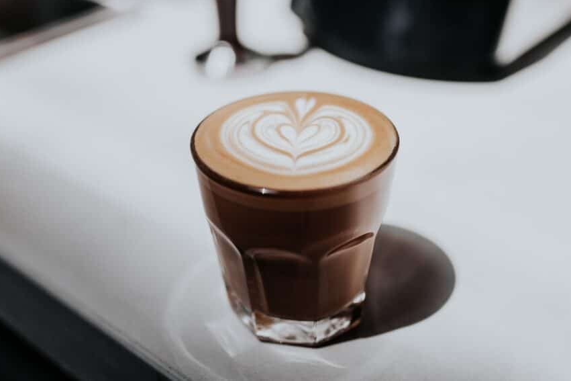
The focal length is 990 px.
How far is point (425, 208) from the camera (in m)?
0.434
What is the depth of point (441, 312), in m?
0.378
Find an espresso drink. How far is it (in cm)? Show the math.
Position in the image: (296, 207)
Edge pixels: (294, 92), (296, 342)
Apparent span = sqrt((296 - 294)^2 + (342 - 92)^2) = 250 px
Actual span: about 9.0 cm
Depth = focal length * actual span / apparent span = 990 * 9.0 / 250 = 35.6 cm
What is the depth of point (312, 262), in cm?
35.2
